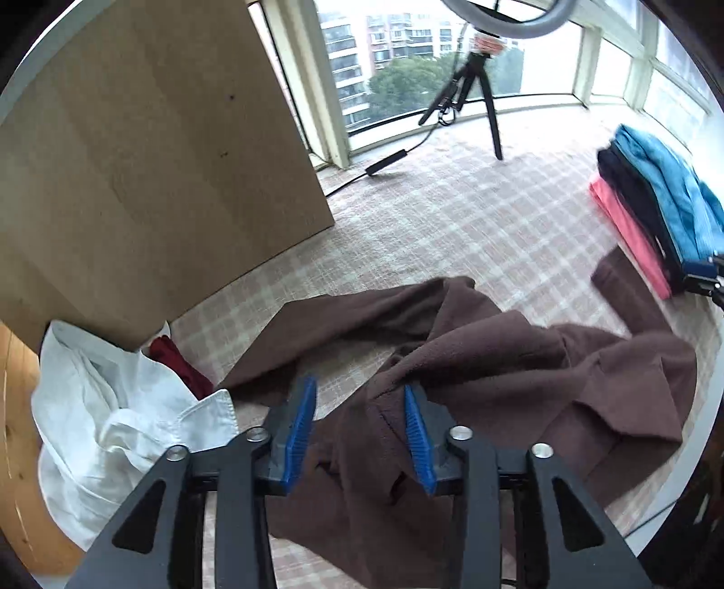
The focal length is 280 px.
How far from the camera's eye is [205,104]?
19.7 cm

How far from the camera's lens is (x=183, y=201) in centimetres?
25.6

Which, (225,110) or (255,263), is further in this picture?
(255,263)

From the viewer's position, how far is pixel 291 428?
0.266ft

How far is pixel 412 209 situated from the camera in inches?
14.21

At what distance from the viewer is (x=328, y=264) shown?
34.0 centimetres

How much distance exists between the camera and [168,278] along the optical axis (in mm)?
301

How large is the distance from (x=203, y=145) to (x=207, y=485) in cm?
30.4

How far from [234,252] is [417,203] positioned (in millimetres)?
255

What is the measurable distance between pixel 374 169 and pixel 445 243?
0.181 metres

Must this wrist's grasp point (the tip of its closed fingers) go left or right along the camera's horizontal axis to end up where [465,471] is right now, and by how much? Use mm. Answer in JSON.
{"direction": "right", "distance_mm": 29}

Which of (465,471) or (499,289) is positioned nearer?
(465,471)

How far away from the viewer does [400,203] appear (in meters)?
0.369

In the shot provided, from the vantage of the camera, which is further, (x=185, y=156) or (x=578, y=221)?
(x=578, y=221)

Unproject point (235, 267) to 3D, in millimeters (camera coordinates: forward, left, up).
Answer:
(337, 160, 51)

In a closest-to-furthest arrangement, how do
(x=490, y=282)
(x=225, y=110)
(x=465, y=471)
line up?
(x=465, y=471)
(x=225, y=110)
(x=490, y=282)

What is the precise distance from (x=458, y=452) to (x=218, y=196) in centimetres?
32.6

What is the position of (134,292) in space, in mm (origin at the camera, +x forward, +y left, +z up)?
(285, 300, 19)

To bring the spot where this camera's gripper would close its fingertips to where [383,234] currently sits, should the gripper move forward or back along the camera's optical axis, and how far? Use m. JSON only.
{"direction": "forward", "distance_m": 0.218}

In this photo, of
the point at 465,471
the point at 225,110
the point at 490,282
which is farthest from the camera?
the point at 490,282

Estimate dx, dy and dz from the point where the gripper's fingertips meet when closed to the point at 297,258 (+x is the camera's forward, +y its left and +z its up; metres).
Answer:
(0.220, 0.077, 0.096)

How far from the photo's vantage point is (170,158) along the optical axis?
8.55 inches

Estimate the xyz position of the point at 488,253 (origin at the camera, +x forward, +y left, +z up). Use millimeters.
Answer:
(314, -161, 66)

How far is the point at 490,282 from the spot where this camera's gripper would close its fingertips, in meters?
0.235

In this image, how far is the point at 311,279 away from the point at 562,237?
0.351 m

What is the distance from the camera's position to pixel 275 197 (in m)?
0.309

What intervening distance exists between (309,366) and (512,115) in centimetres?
67.6
